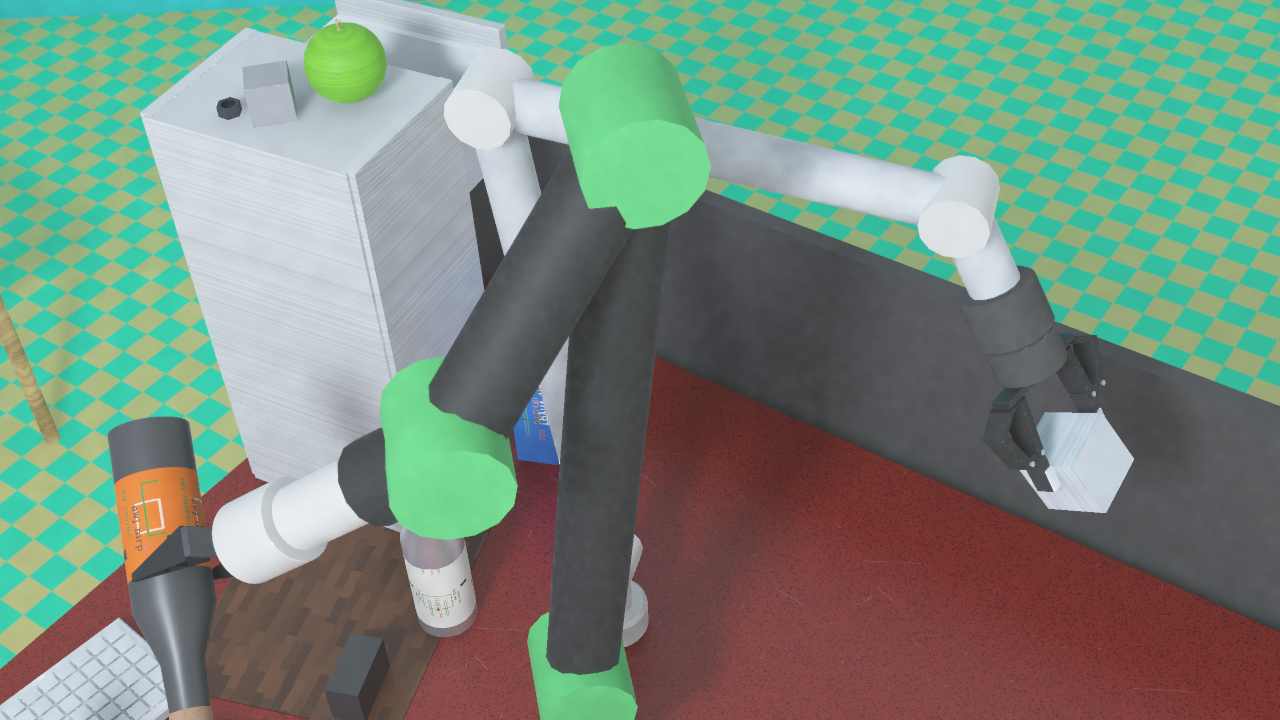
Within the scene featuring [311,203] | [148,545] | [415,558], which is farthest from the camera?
[415,558]

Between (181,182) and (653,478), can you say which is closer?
(181,182)

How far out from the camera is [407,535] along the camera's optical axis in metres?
1.525

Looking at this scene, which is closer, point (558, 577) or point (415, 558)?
point (558, 577)

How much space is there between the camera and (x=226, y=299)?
1580mm

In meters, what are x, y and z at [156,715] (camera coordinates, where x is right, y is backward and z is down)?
(-0.459, -1.537, 0.337)

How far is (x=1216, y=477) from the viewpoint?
1.513 m

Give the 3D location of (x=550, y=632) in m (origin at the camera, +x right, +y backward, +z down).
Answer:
(-0.072, -1.306, 0.220)

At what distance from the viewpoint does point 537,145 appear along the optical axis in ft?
5.947

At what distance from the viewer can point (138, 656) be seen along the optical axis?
1.584m

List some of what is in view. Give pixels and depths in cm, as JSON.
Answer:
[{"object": "cube", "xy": [1082, 461], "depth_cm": 124.5}]

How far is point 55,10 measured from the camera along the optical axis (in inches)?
159.84

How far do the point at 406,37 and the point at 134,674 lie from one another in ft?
2.226

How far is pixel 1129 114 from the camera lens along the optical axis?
11.590 ft

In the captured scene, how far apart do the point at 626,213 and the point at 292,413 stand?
0.769 meters

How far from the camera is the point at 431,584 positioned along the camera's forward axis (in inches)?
60.95

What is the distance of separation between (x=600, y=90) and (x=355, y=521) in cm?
32.8

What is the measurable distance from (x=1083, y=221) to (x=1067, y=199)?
7.6 centimetres
